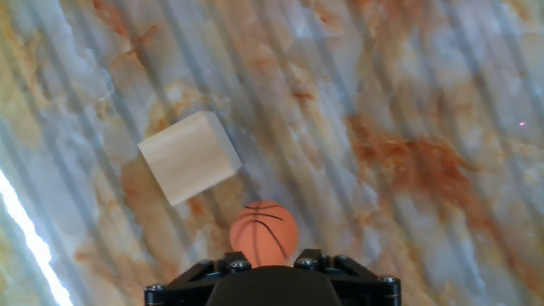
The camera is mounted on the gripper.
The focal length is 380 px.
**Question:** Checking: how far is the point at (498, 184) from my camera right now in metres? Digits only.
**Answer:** 0.370

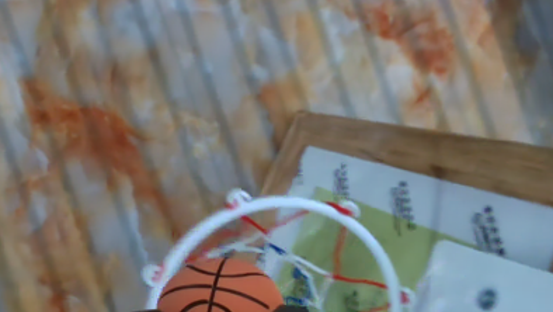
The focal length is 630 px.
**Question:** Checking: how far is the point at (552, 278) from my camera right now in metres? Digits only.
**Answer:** 0.307

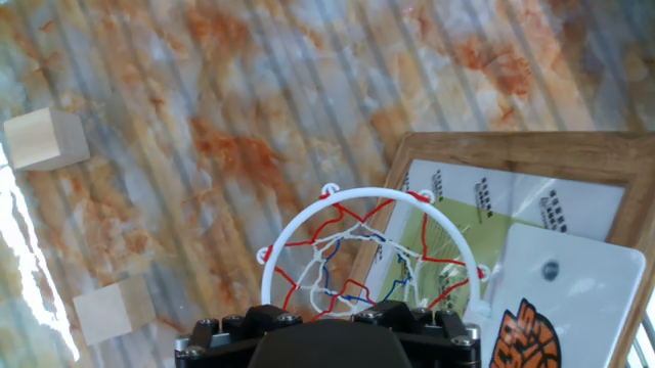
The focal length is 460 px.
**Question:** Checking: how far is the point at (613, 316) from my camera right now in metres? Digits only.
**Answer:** 0.219

